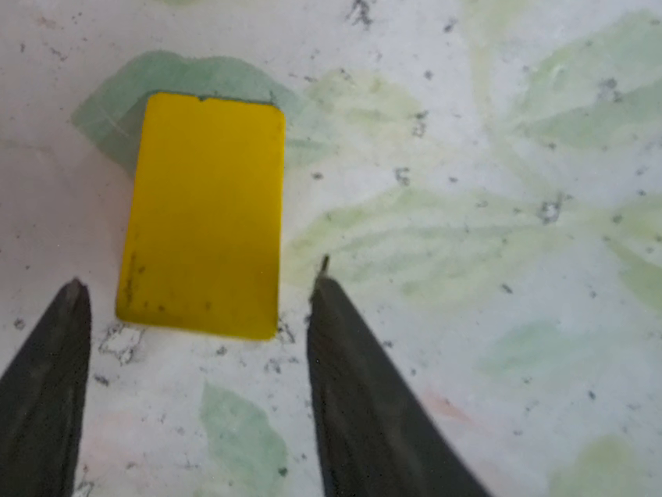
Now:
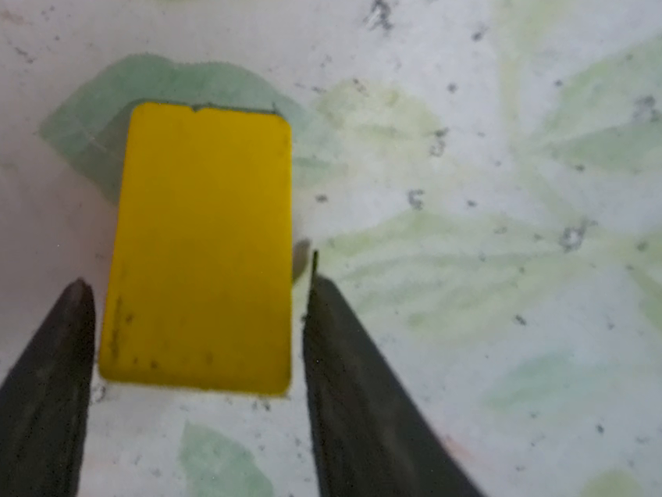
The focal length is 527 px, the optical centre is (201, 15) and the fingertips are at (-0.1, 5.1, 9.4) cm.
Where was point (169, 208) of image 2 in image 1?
[177, 184]
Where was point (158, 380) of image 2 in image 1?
[164, 322]
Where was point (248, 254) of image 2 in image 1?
[244, 223]
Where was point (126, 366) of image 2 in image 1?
[138, 309]
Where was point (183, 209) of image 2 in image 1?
[192, 181]
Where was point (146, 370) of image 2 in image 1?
[154, 312]
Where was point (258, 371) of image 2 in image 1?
[248, 317]
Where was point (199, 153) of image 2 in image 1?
[204, 138]
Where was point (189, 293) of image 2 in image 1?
[198, 250]
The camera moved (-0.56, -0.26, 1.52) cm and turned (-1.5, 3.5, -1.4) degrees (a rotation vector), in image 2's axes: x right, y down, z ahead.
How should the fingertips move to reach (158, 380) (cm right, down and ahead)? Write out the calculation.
Match in image 1: (164, 322)
Lens distortion: small
Corrected for the turn = (164, 322) rotated by (1.5, -3.5, 1.4) degrees = (125, 304)
Shift in y = 304 − 380 = -76 px
Pixels from centre = 304 − 15 = 289 px
Depth = (focal length × move down − pixels from centre × move ahead) / shift = (527 × (-0.26) − 289 × 1.52) / (-76) = (-137.02 − 439.28) / (-76) = -576.3 / (-76) = 7.6 cm
Right of the camera ≈ -0.6 cm
Down from the camera ≈ 4.9 cm
From the fingertips = (right, down, depth) − fingertips = (-0.6, 4.9, 7.6) − (-0.1, 5.1, 9.4) = (-0.5, -0.2, -1.8) cm
Between the fingers? yes
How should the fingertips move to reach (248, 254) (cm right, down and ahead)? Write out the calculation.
Match in image 1: (244, 223)
Lens distortion: small
Corrected for the turn = (244, 223) rotated by (1.5, -3.5, 1.4) degrees = (207, 207)
Shift in y = 207 − 254 = -47 px
Pixels from centre = 207 − 15 = 192 px
Depth = (focal length × move down − pixels from centre × move ahead) / shift = (527 × (-0.26) − 192 × 1.52) / (-47) = (-137.02 − 291.84) / (-47) = -428.86 / (-47) = 9.1 cm
Right of the camera ≈ 0.8 cm
Down from the camera ≈ 3.9 cm
From the fingertips = (right, down, depth) − fingertips = (0.8, 3.9, 9.1) − (-0.1, 5.1, 9.4) = (0.9, -1.2, -0.3) cm
Between the fingers? maybe
